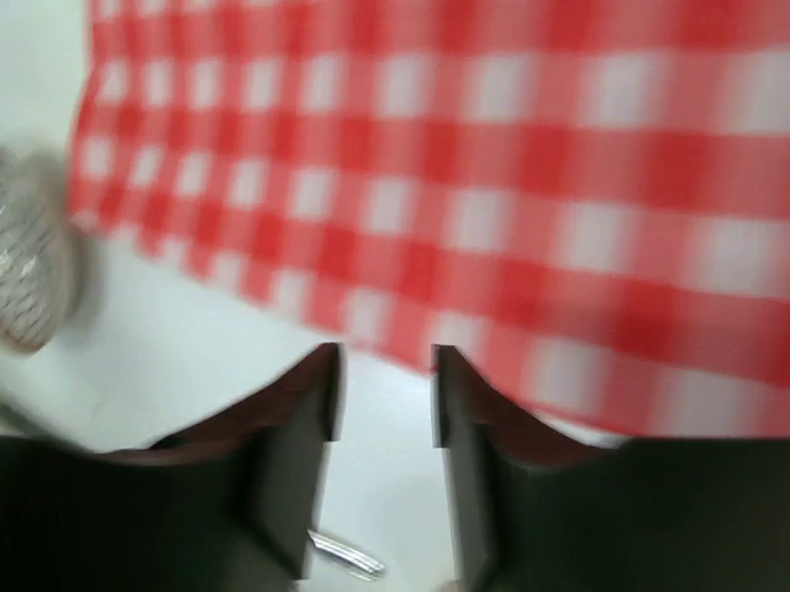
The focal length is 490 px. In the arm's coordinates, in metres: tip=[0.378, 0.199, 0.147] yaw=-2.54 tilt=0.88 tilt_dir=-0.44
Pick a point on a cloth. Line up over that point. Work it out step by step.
Cloth: at (541, 185)
Spot straight below the gripper: (507, 306)
Gap right in the image ≈ 0.011 m
Gap up in the image ≈ 0.058 m
Image right, in the arm's axes = (cos(yaw), sin(yaw)) = (cos(-2.54), sin(-2.54)) = (-0.824, -0.566)
Image up, in the arm's axes = (-sin(yaw), cos(yaw)) = (0.566, -0.824)
Move = gap right × image right + gap up × image up = 0.011 × (-0.824, -0.566) + 0.058 × (0.566, -0.824) = (0.024, -0.054) m
New position = tip + move = (0.378, 0.199) + (0.024, -0.054) = (0.402, 0.145) m
Length of the move = √(0.024² + (-0.054)²) = 0.059 m
Lined up to begin with (within 0.02 m)? 0.059 ≥ 0.02, so no
